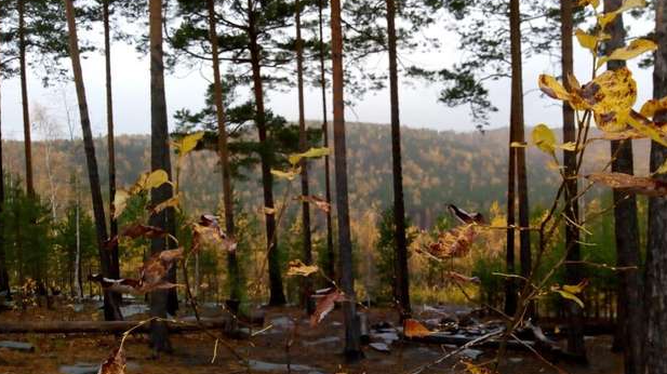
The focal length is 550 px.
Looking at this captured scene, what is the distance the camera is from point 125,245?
26334mm

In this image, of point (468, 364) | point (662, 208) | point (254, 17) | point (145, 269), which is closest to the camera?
point (145, 269)

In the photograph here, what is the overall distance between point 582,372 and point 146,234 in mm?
9615

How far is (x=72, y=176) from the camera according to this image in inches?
1170

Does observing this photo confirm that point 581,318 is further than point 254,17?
No

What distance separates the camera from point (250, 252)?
26.6 meters

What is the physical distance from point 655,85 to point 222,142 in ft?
35.5

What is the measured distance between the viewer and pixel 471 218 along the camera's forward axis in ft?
2.63

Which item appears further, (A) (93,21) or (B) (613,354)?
(A) (93,21)

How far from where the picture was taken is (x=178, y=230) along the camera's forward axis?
19.3 metres

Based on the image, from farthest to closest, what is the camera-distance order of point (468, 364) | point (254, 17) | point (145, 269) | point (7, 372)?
point (254, 17)
point (7, 372)
point (468, 364)
point (145, 269)

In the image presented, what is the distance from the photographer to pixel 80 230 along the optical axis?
22.6m

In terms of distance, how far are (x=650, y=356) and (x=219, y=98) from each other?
11.1m

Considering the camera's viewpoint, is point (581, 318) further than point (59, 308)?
No

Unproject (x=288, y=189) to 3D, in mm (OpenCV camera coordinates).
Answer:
(-75, 4, 920)

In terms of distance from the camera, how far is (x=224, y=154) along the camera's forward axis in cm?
1351

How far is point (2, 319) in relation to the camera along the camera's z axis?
12143 mm

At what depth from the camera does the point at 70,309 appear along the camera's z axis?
14912mm

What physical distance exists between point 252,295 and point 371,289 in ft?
82.4

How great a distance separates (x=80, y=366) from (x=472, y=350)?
658 cm

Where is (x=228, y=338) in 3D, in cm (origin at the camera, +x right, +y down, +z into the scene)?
(-217, 315, 1155)

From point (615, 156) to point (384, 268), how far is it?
22.9 metres

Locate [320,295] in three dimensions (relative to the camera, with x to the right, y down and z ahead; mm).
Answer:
(-22, 186, 948)
